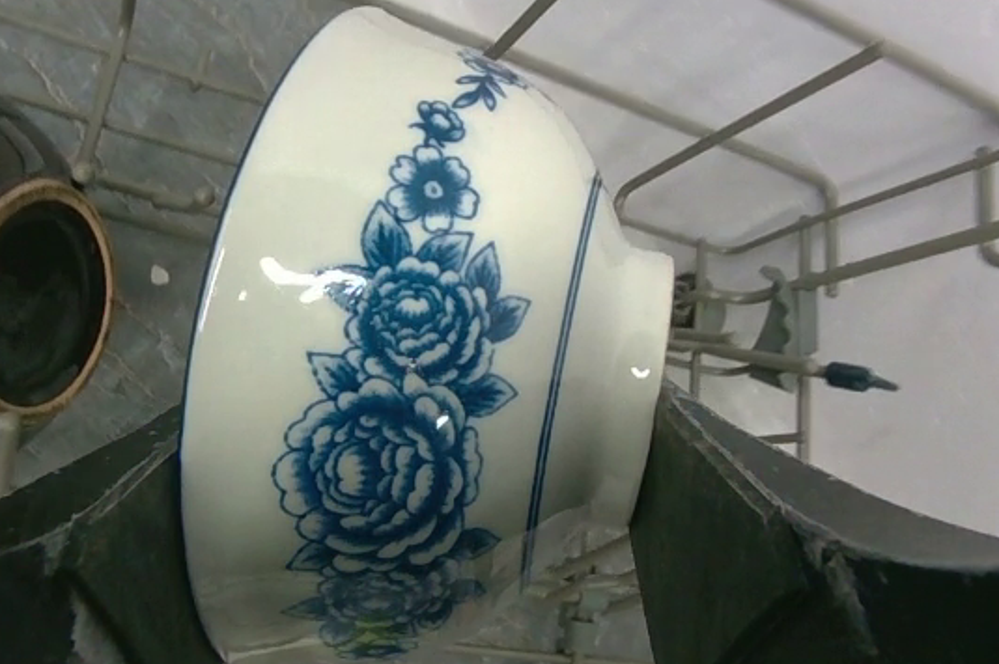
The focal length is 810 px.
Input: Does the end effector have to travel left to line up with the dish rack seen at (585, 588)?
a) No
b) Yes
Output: a) No
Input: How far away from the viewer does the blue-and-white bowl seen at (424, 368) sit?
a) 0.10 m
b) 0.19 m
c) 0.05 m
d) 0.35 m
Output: a) 0.10 m
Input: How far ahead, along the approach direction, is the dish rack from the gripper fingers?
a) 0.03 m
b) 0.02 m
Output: a) 0.03 m
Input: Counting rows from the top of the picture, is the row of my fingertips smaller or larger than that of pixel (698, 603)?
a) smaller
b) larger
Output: a) smaller
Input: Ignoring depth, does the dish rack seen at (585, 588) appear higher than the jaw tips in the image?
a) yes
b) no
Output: b) no
